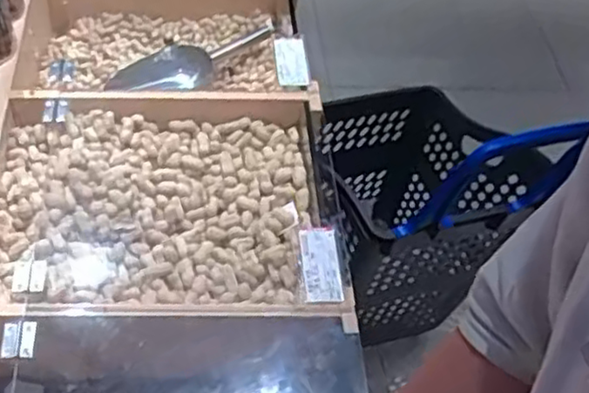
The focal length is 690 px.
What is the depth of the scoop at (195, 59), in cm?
111.0
